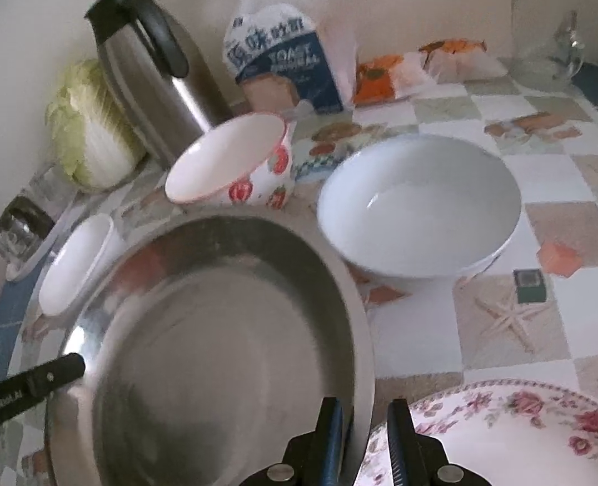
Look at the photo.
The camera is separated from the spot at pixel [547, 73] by two hundred ninety-eight millimetres.
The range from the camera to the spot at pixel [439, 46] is three hundred fifty-eight millimetres.
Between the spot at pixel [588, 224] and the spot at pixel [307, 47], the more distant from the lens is the spot at pixel [307, 47].
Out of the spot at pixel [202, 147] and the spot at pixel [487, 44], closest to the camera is the spot at pixel [202, 147].
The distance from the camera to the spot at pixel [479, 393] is one hundred twenty-six millimetres.
